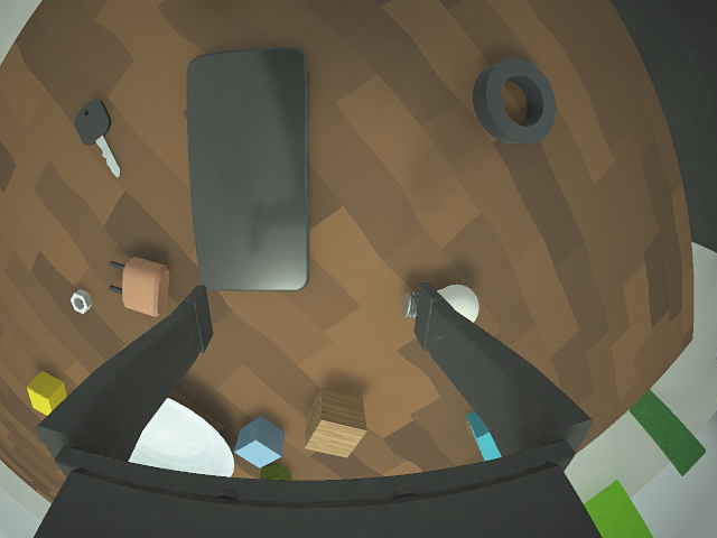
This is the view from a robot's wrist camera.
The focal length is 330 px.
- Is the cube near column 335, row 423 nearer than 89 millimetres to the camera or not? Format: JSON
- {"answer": false}
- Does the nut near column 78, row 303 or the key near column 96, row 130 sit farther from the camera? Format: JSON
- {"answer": "nut"}
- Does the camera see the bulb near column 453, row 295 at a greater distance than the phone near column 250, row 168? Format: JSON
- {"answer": true}
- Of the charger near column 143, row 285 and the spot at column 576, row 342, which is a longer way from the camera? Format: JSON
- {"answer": "spot at column 576, row 342"}
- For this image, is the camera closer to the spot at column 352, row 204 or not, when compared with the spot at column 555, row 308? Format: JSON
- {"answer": true}
